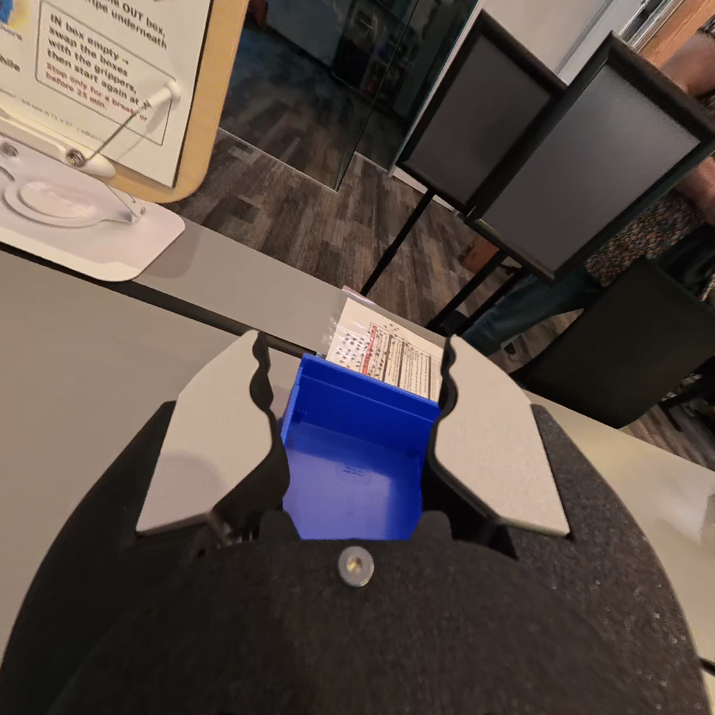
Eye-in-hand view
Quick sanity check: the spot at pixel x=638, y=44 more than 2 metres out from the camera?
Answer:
Yes.
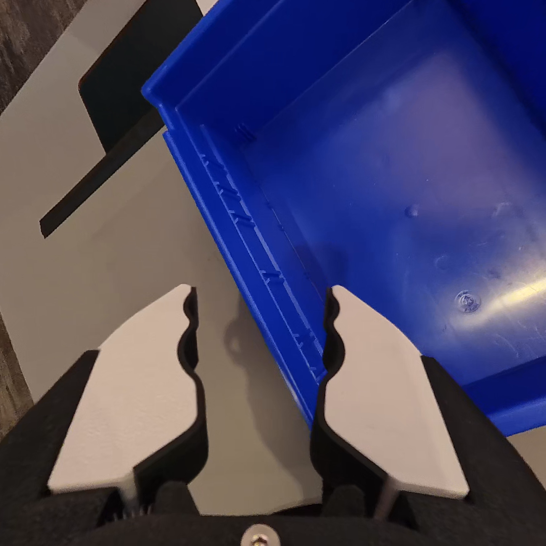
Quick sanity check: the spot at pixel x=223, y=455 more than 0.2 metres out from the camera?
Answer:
Yes.
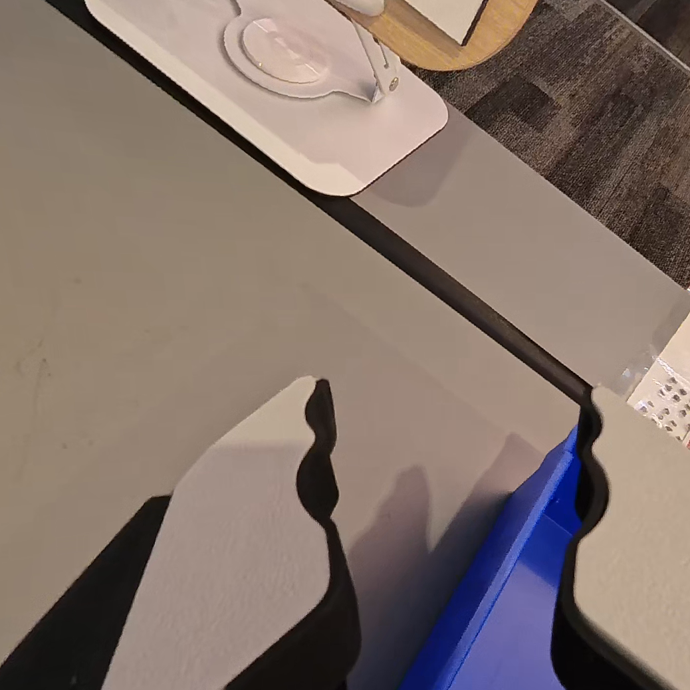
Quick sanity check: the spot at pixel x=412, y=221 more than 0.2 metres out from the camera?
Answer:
Yes.
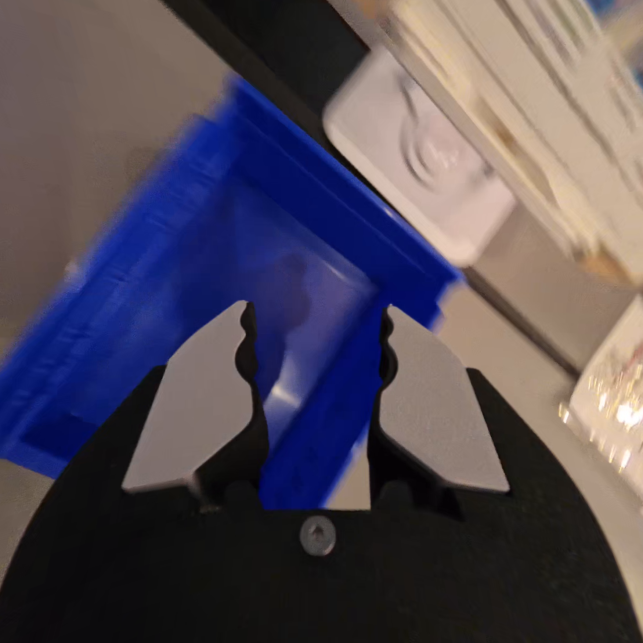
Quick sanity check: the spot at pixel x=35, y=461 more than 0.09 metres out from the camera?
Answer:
Yes.
